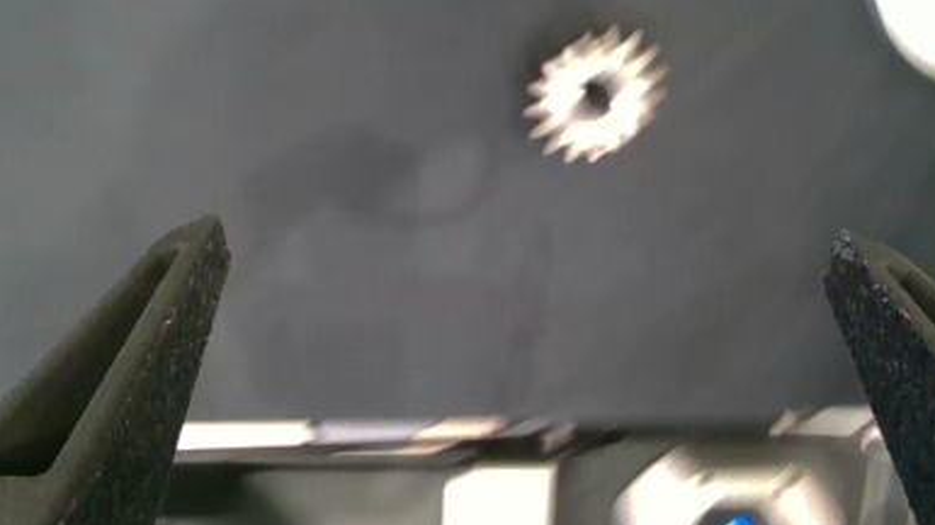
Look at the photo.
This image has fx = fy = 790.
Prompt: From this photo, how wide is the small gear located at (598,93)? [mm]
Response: 42 millimetres

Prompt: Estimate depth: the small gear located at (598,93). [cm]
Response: 26.4 centimetres

